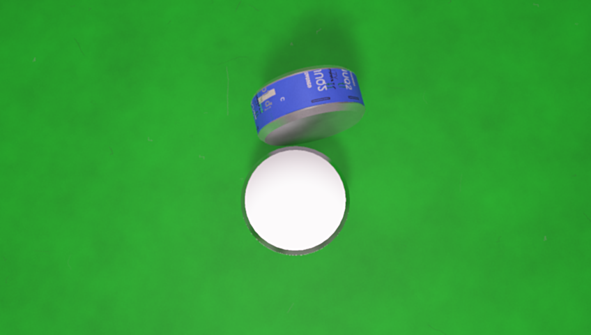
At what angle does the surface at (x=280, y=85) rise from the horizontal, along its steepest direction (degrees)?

25 degrees

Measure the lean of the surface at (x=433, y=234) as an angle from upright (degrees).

90 degrees

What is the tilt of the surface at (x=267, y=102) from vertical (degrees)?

45 degrees

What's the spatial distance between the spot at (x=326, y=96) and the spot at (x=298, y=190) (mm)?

78 mm

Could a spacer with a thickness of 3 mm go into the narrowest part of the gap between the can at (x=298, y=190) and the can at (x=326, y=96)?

Yes

